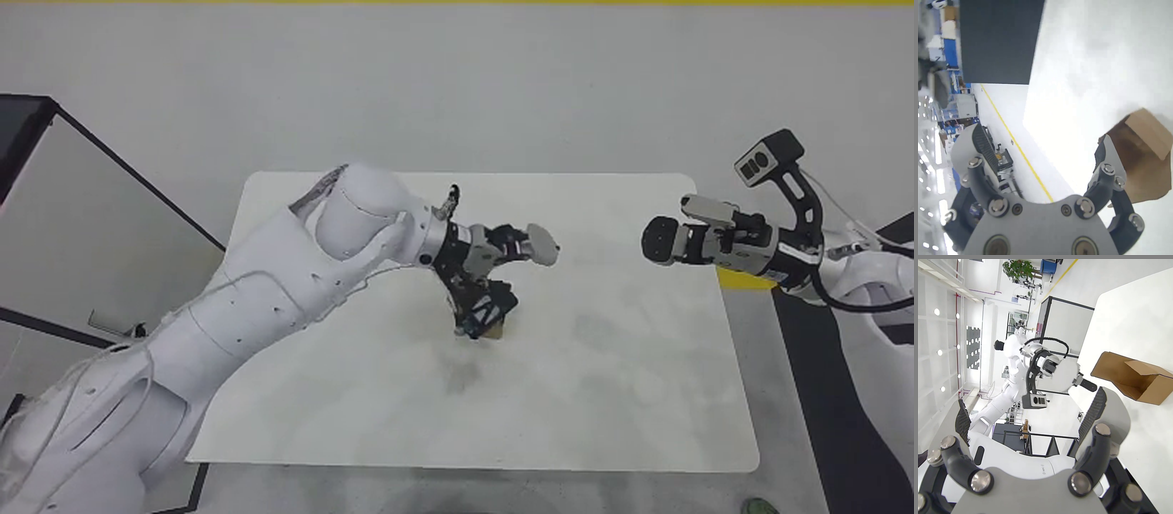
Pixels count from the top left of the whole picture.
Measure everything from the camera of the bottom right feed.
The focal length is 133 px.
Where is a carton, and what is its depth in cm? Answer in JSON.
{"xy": [1138, 381], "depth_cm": 38.6}
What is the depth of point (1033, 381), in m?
0.359
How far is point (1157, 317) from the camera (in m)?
0.357
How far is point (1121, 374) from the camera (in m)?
0.377
